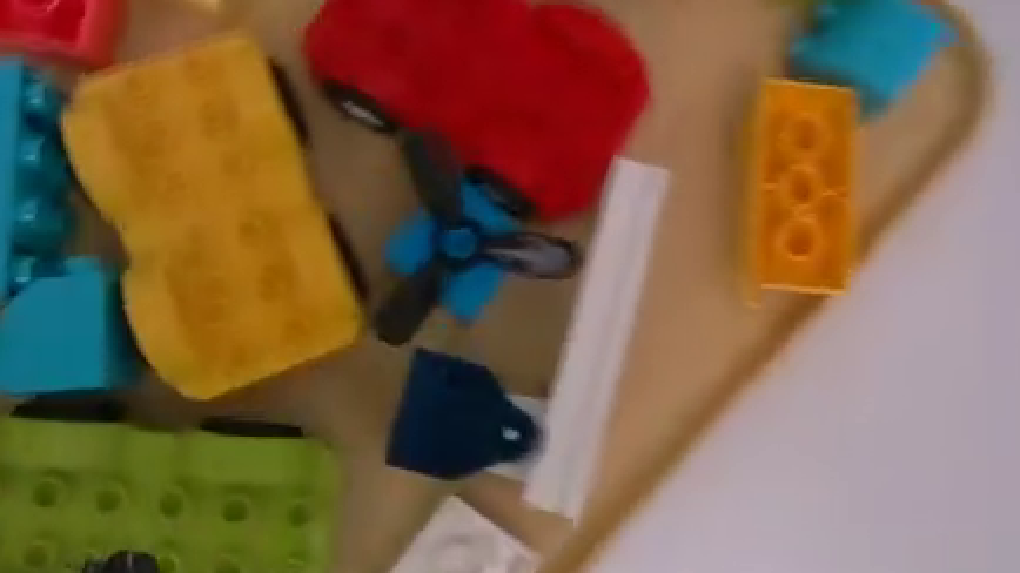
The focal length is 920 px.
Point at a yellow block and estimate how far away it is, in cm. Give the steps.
Position in the image: (184, 151)
Endpoints: (151, 58), (267, 374)
Size in the image = sqrt((267 - 151)^2 + (374 - 58)^2) = 337 px
Real size ≈ 9.3 cm
Depth = focal length * real size / size in the image = 920 * 9.3 / 337 = 25.4 cm
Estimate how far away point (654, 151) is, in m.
0.308
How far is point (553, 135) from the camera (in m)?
0.278
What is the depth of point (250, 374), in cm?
25.0
